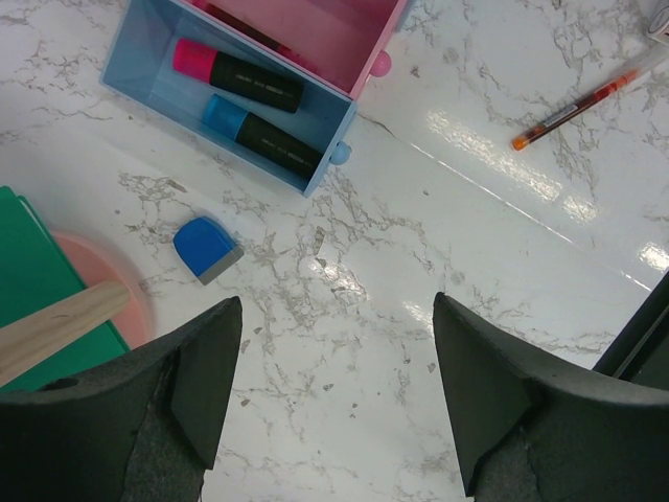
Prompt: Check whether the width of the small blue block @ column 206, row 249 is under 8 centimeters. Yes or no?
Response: Yes

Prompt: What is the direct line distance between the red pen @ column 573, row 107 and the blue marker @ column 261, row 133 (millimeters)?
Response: 264

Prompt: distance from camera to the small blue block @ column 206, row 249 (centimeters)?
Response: 35.7

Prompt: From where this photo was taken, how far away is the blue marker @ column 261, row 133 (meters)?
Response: 0.339

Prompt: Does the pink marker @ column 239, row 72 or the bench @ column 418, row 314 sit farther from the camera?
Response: bench

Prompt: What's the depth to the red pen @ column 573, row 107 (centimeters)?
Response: 34.5

